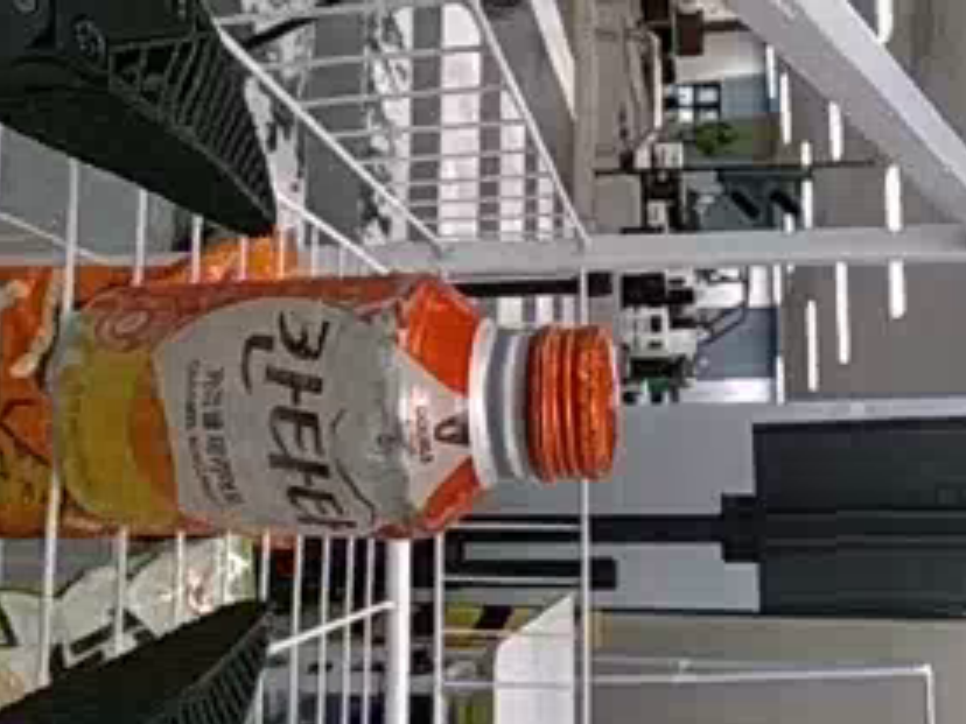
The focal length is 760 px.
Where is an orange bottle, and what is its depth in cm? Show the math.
Pixel: (299, 407)
Endpoints: (58, 419), (618, 399)
Span in pixels = sqrt((618 - 58)**2 + (419 - 399)**2) = 560 px
True span ~ 12.8 cm
Depth = focal length * true span / span in pixels = 760 * 12.8 / 560 = 17.4 cm
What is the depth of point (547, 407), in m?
0.170
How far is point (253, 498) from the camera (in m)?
0.171
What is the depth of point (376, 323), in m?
0.166
